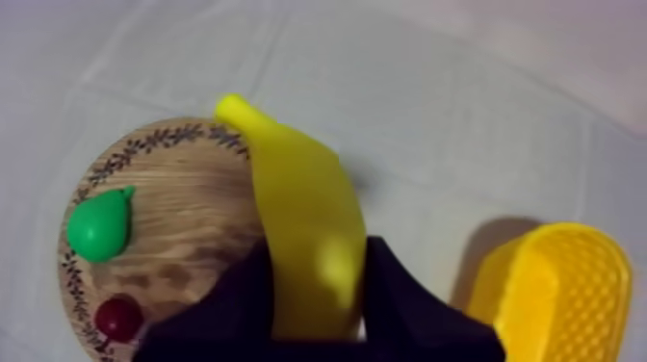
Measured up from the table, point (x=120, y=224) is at 0.033 m.
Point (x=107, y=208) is 0.043 m above the table.
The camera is 0.380 m above the table.
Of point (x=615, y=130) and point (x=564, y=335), point (x=615, y=130) is lower.
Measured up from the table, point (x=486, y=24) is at 0.038 m.
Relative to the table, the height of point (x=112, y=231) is 0.040 m.
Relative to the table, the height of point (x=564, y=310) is 0.016 m.
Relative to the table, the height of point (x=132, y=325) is 0.028 m.
